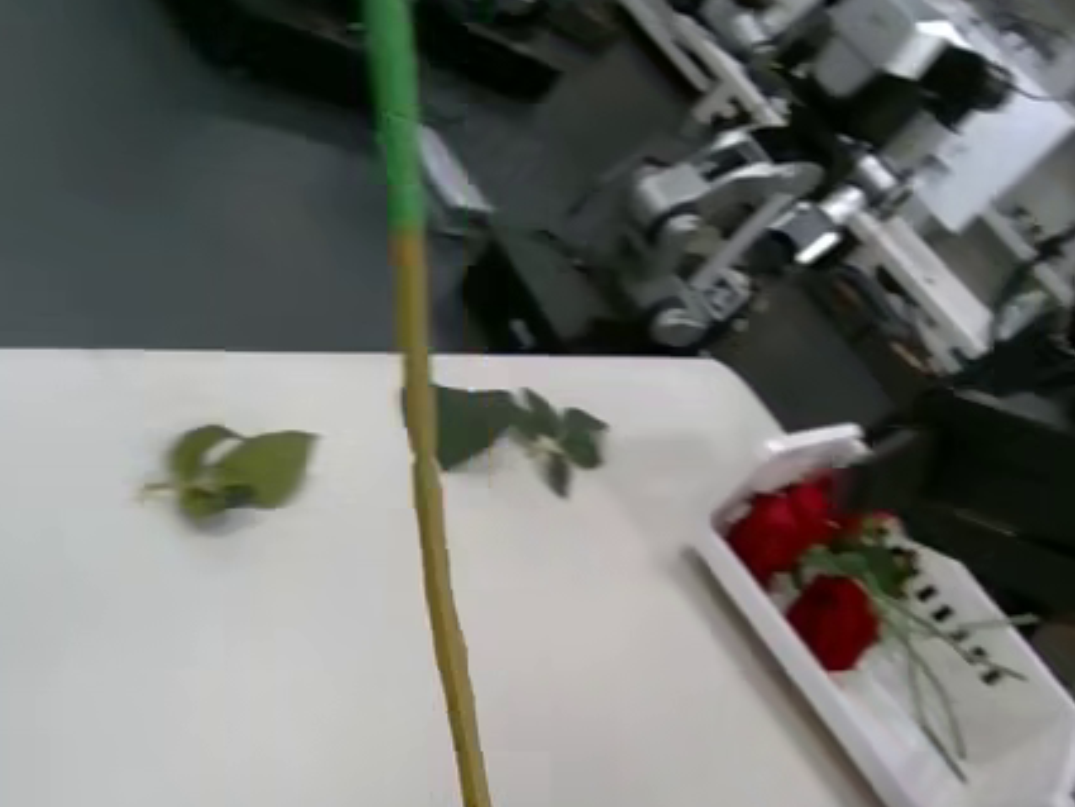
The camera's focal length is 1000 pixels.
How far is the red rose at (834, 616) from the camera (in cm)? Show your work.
Physical size ~ 7.2 cm
Edges: (810, 585), (863, 652)
Apparent size = sqrt((863 - 810)**2 + (652 - 585)**2) = 85 px
Depth = focal length * physical size / apparent size = 1000 * 7.2 / 85 = 84.7 cm
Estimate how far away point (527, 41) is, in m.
4.037
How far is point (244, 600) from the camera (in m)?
0.531
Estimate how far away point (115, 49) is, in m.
2.412
